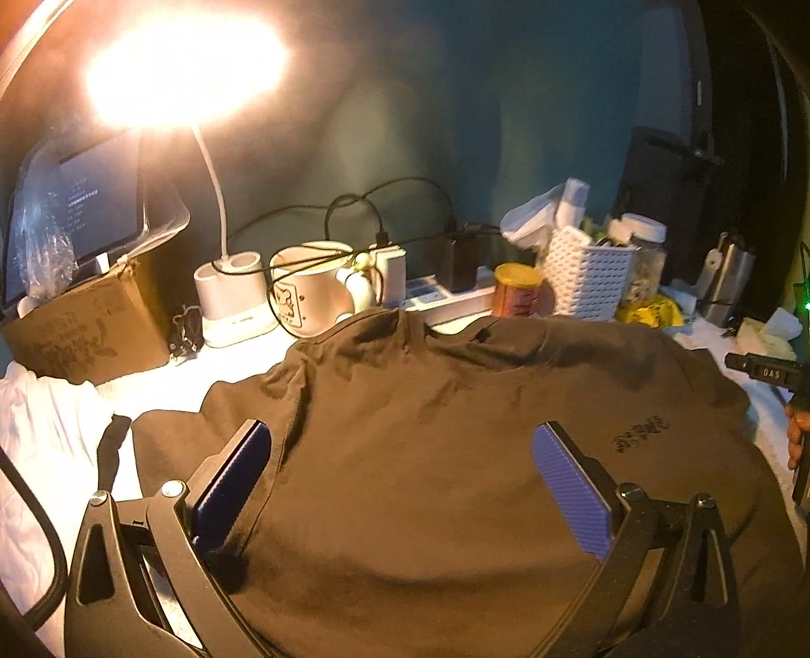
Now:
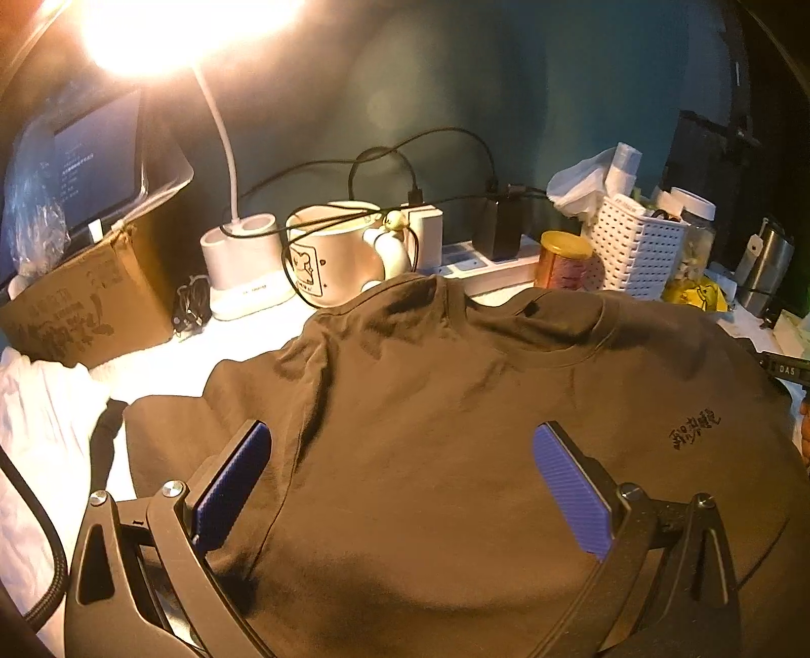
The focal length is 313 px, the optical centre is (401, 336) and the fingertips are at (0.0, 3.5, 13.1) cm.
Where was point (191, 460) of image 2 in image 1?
[193, 462]
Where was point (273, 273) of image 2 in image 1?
[258, 306]
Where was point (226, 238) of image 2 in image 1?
[216, 274]
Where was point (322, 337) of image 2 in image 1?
[302, 362]
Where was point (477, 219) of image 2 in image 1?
[437, 256]
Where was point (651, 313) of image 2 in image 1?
[595, 333]
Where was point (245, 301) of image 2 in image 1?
[234, 331]
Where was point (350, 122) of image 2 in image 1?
[325, 172]
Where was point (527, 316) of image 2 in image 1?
[479, 342]
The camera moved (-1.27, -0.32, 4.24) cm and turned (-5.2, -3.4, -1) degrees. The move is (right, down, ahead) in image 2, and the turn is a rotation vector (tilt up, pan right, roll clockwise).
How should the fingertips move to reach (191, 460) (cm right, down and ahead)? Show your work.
Match in image 1: (193, 462)
Lens distortion: too large to triangulate
Depth by eye ≈ 13.9 cm
Right of the camera ≈ -12.1 cm
Down from the camera ≈ 7.1 cm
Offset = (right, down, depth) − fingertips = (-12.1, 7.1, 13.9) − (0.0, 3.5, 13.1) = (-12.1, 3.6, 0.8) cm
Would the fingertips close on that exact spot? no
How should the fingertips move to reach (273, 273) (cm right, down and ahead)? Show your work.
Match in image 1: (258, 306)
Lens distortion: small
Corrected for the turn = (258, 306) rotated by (5.2, 3.4, 1) degrees = (279, 276)
Disparity in x = 279 − 273 = 6 px, too small to triangulate
Depth by eye ≈ 32.2 cm
Right of the camera ≈ -14.3 cm
Down from the camera ≈ -7.1 cm
Offset = (right, down, depth) − fingertips = (-14.3, -7.1, 32.2) − (0.0, 3.5, 13.1) = (-14.3, -10.6, 19.1) cm
Would the fingertips close on that exact spot? no
